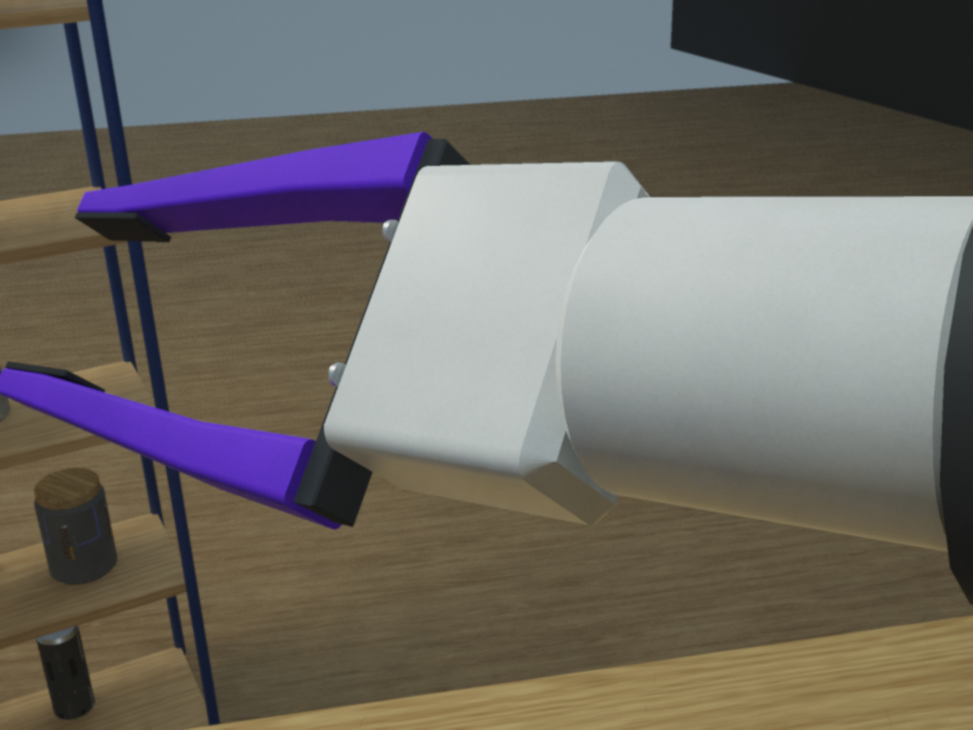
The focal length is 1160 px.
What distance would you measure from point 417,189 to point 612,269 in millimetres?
65

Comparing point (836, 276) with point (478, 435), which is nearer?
point (836, 276)

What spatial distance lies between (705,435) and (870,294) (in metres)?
0.03

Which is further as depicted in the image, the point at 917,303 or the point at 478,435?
the point at 478,435

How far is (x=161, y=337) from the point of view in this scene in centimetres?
266.2

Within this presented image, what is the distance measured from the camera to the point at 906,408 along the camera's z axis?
163 millimetres

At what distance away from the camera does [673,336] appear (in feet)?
0.61

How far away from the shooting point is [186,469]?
0.26 metres

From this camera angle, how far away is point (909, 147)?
12.855 ft

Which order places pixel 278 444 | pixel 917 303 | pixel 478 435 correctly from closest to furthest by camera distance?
pixel 917 303
pixel 478 435
pixel 278 444

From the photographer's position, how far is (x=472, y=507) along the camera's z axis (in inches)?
78.70

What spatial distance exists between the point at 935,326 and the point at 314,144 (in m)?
4.11

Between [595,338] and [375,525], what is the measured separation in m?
1.80

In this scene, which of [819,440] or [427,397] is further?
[427,397]

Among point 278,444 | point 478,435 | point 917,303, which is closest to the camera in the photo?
point 917,303

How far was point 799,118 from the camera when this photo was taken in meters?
4.30

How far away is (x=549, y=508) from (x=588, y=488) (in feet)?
0.03

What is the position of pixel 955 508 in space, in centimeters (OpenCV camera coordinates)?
(6.4, 1.9, 15.7)

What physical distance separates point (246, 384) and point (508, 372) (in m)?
2.29

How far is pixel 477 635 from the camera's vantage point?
1.69 meters

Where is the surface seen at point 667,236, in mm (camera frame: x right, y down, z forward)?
(30, -22, 194)

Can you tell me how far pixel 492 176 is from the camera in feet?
0.77

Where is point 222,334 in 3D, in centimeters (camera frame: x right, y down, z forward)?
(-60.8, -7.1, 267.4)
